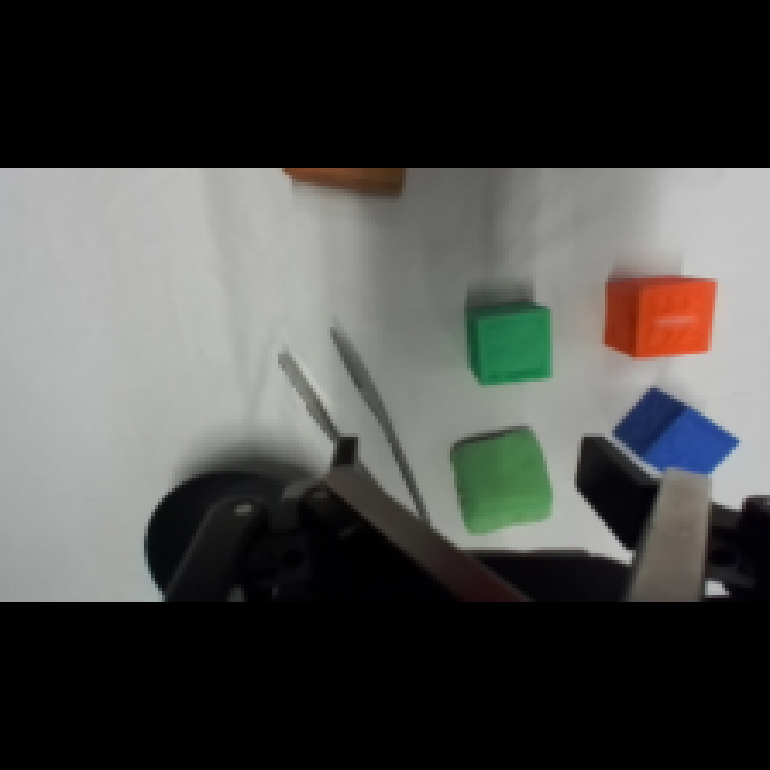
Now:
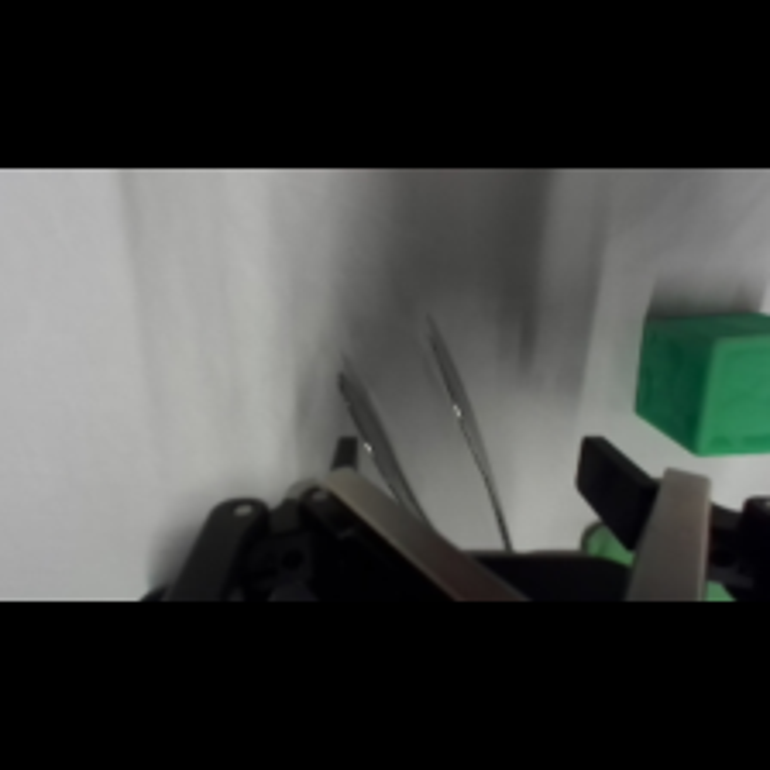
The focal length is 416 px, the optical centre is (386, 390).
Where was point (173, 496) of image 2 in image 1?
[184, 443]
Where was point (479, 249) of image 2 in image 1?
[358, 275]
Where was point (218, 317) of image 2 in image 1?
[206, 325]
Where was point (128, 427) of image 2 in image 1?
[154, 399]
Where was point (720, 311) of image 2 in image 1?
[507, 302]
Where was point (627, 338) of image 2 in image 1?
[455, 322]
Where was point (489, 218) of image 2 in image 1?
[361, 256]
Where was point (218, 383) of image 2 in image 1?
[208, 366]
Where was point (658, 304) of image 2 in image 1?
[469, 300]
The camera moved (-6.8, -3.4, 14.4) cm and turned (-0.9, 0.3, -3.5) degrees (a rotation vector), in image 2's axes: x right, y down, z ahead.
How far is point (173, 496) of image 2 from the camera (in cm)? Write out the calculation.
Same point in image 1: (184, 443)
Lens distortion: small
Corrected for the turn = (184, 443) rotated by (0.9, -0.3, 3.5) degrees = (179, 424)
Parallax in y = 424 - 496 = -72 px
Pixels from centre = 424 - 390 = 34 px
Depth = (focal length * move down - pixels from centre * move ahead) / parallax = (416 * (-3.4) - 34 * 14.4) / (-72) = (-1414.4 - 489.6) / (-72) = -1904 / (-72) = 26.4 cm
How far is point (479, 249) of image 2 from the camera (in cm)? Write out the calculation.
Same point in image 1: (358, 275)
Lens distortion: small
Corrected for the turn = (358, 275) rotated by (0.9, -0.3, 3.5) degrees = (363, 266)
Parallax in x = 363 - 479 = -116 px
Pixels from centre = 363 - 386 = -23 px
Depth = (focal length * move right - pixels from centre * move ahead) / parallax = (416 * (-6.8) - (-23) * 14.4) / (-116) = (-2828.8 - (-331.2)) / (-116) = -2497.6 / (-116) = 21.5 cm
